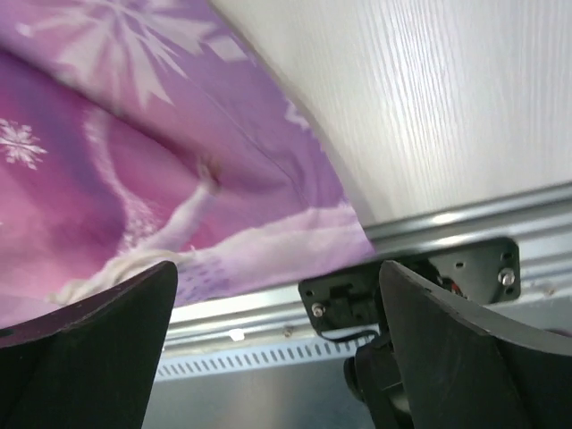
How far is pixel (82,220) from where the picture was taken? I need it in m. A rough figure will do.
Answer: About 0.33 m from the camera.
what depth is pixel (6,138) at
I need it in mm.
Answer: Its depth is about 299 mm.
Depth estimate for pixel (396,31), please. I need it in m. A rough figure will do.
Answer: The depth is 0.24 m.
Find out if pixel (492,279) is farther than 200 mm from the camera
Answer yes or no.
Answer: yes
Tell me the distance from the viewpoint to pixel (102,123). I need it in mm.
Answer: Maybe 284 mm.
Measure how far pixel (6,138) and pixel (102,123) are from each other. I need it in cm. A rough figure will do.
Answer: That's roughly 9 cm.
